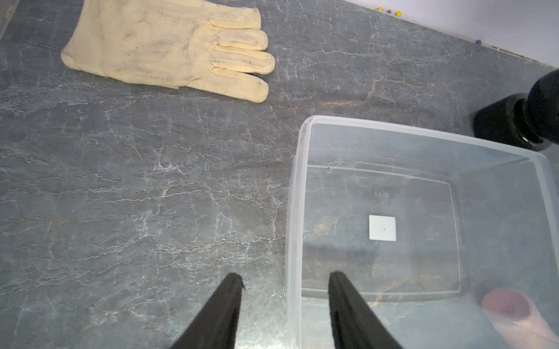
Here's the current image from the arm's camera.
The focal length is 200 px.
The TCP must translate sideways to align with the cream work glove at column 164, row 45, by 15cm left.
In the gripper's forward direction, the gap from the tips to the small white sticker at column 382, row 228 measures 15cm.
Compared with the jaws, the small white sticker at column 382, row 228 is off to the right.
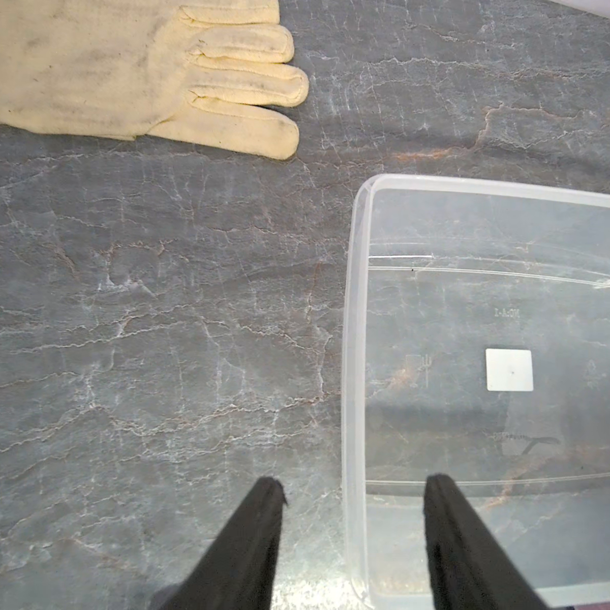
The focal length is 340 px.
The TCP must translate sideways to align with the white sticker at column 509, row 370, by 13cm right.
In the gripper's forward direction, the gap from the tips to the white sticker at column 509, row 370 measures 16cm.
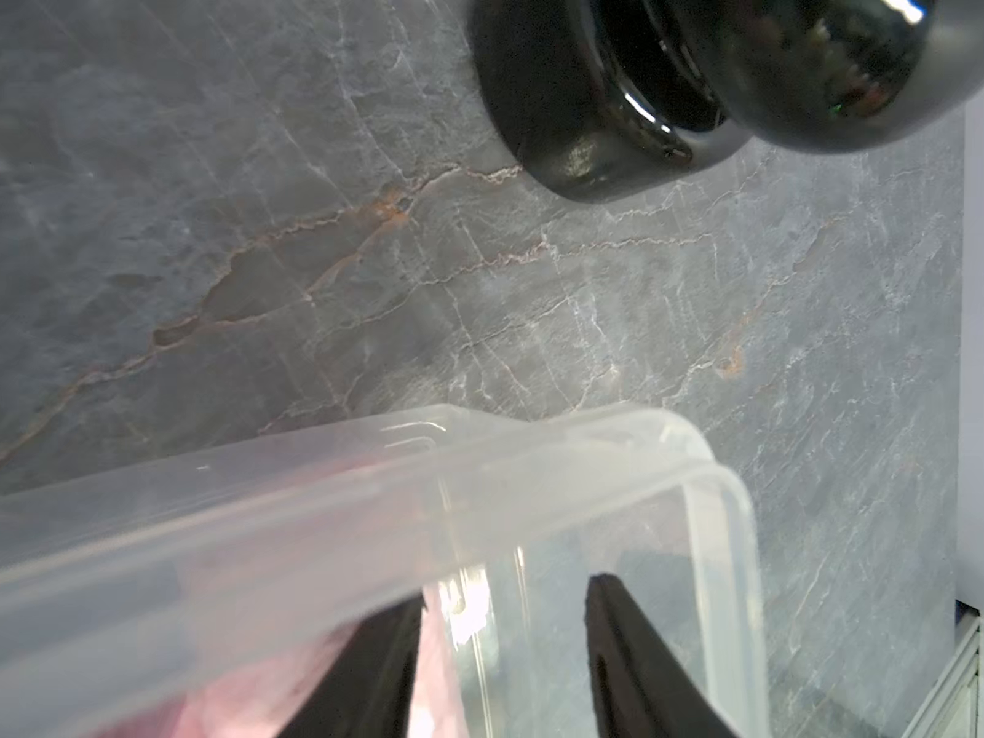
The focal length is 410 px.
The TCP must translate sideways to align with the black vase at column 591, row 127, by 3cm right.
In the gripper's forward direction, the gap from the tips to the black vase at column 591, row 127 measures 7cm.
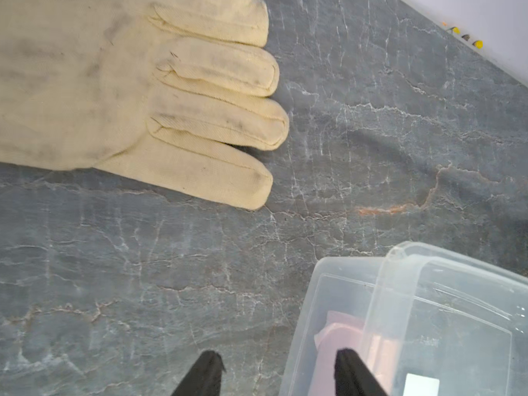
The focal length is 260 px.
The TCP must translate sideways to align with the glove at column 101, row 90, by 10cm left.
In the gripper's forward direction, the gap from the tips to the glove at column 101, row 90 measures 10cm.
